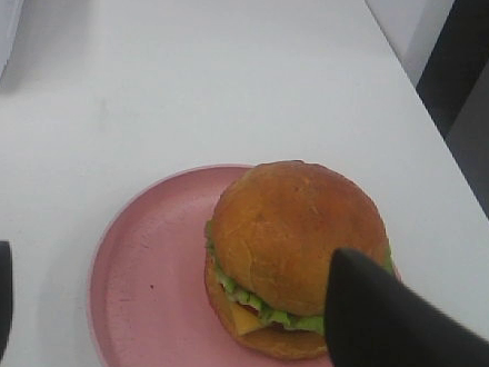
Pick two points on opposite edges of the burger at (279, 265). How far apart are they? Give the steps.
Actual size ≈ 11.6 cm
Opposite edges: (226, 327), (352, 182)
Size in the image = √((352 - 226)² + (327 - 182)²) = 192 px
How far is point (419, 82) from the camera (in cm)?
60.9
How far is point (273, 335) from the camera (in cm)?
33.5
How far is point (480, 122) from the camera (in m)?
1.15
